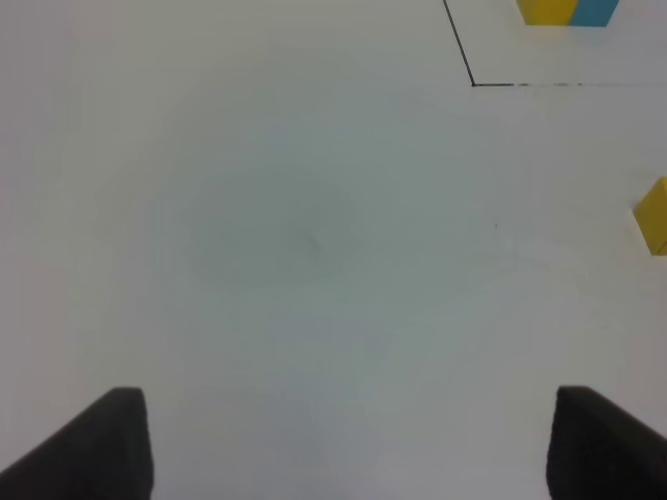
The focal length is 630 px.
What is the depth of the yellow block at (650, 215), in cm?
43.7
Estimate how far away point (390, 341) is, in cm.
38.5
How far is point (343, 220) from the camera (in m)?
0.435
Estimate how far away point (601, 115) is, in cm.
51.0
